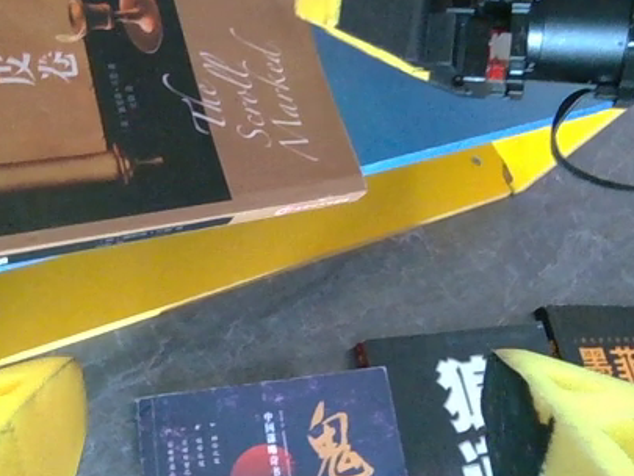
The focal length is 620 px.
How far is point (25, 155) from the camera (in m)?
0.224
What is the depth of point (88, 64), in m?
0.253
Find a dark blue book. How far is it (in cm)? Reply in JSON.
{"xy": [285, 453], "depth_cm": 34.2}
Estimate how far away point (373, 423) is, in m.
0.357
